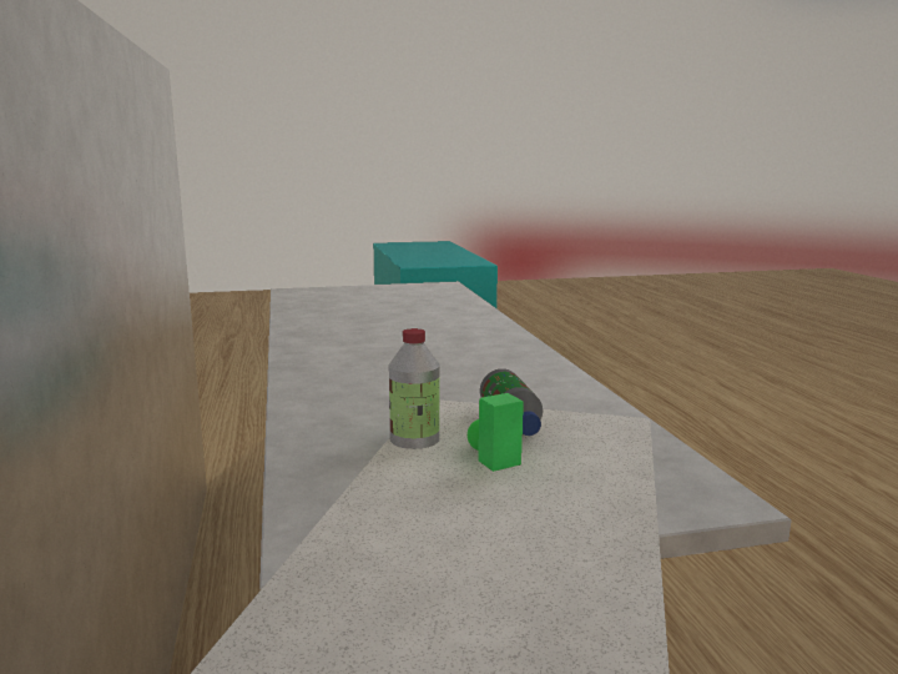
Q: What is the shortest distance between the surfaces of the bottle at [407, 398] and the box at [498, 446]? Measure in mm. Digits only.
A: 76
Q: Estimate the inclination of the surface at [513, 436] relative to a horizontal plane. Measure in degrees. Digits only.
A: 90
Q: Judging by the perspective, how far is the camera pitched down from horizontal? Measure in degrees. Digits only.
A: 15
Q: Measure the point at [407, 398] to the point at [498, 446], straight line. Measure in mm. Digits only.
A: 137
